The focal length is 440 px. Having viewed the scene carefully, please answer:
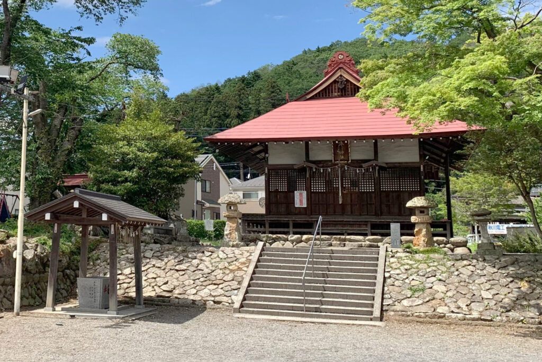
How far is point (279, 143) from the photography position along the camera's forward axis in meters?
17.4

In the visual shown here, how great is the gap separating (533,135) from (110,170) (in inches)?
554

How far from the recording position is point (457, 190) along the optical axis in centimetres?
3081

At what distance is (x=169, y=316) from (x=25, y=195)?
10.2 metres

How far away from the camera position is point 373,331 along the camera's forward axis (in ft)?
32.3

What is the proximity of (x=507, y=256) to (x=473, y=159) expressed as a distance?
2974mm

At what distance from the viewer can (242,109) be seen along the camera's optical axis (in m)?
53.8

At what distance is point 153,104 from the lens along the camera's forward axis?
3142 centimetres

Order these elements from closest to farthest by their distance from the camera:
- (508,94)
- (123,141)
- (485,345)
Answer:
1. (485,345)
2. (508,94)
3. (123,141)

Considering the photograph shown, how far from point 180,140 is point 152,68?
15.2 meters

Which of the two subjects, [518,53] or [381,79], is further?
[381,79]

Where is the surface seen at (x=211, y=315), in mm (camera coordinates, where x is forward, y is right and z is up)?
(11344, -1524, -3472)

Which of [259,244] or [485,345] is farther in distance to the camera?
[259,244]

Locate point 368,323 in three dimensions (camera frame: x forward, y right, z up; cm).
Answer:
(1048, 233, -340)

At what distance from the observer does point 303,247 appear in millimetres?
14367

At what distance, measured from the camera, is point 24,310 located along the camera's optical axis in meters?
11.2

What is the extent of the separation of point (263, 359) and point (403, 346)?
114 inches

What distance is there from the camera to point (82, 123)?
18312 millimetres

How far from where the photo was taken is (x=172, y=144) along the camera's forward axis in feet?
57.4

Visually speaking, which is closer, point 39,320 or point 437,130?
point 39,320

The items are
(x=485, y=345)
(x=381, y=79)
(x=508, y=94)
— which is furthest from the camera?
(x=381, y=79)

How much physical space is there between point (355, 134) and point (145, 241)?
326 inches

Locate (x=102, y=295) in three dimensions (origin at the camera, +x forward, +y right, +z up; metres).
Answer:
(10.96, -4.19, -2.85)
